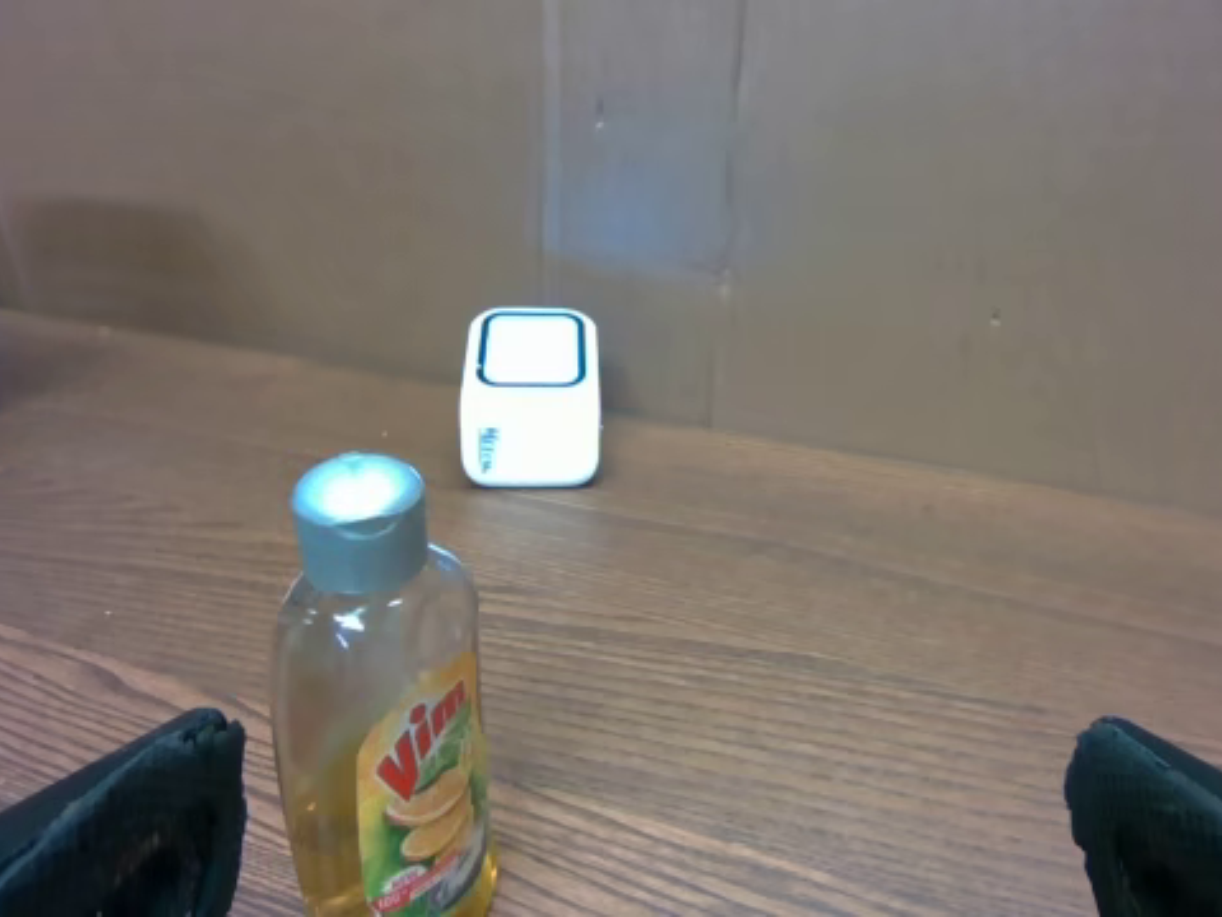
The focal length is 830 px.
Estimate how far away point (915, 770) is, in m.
0.342
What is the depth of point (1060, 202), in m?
0.526
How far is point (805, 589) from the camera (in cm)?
46.0
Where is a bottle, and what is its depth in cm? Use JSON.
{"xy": [375, 691], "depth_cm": 21.3}
